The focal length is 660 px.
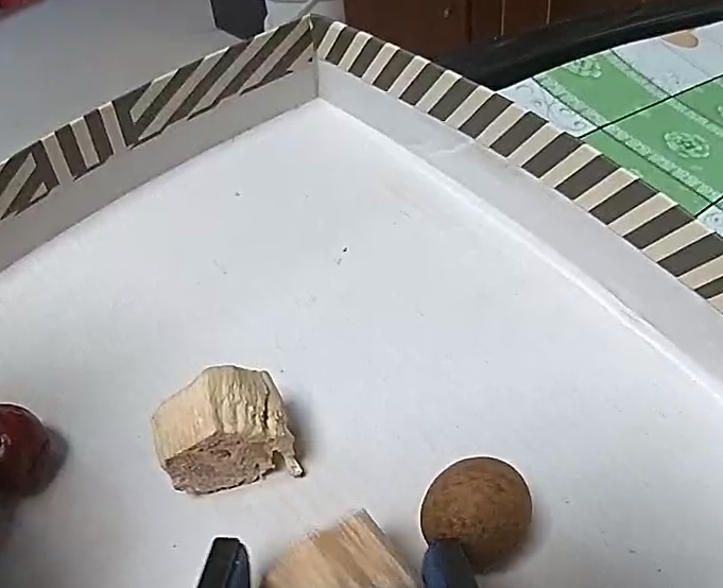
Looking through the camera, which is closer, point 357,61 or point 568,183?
point 568,183

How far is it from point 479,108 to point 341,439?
0.349 feet

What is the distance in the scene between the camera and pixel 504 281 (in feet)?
0.60

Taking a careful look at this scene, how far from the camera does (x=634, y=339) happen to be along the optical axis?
169 millimetres

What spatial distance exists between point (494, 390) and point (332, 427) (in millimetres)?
41

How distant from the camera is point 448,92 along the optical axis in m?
0.20

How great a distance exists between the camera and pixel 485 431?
151 millimetres

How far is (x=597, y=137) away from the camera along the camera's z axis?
0.826 ft

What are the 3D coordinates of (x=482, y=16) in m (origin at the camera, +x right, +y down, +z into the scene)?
(0.264, -0.610, 1.323)

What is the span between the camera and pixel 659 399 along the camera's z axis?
156mm

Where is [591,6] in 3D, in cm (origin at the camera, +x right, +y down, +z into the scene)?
(48.2, -61.7, 122.9)

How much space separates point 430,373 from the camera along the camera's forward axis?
16.3 cm

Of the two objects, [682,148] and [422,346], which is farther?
[682,148]

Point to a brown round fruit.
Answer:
[475, 498]

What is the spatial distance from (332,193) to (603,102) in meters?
0.14

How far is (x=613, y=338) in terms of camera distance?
16.9 cm

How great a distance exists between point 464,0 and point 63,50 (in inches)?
71.35

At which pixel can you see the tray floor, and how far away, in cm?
[374,278], 18.5 cm

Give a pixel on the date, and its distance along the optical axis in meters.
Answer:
(13, 445), 0.133 meters

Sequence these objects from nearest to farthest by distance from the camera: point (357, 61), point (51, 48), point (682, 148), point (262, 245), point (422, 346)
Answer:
point (422, 346), point (262, 245), point (357, 61), point (682, 148), point (51, 48)
